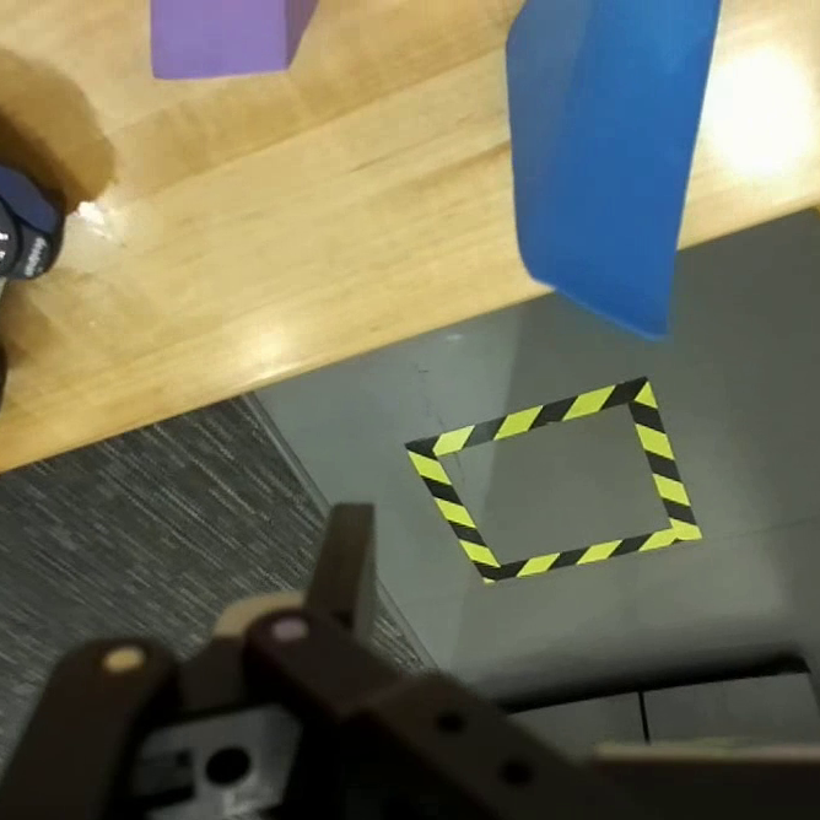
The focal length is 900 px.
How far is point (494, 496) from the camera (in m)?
1.86
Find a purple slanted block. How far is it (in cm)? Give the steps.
Position in the image: (220, 38)
Edges: (152, 39), (300, 39)
Apparent span = 300 - 152 = 148 px
Actual span ≈ 3.8 cm
Distance = focal length * actual span / apparent span = 900 * 3.8 / 148 = 23.1 cm
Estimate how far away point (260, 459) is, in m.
1.80
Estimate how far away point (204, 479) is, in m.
1.84
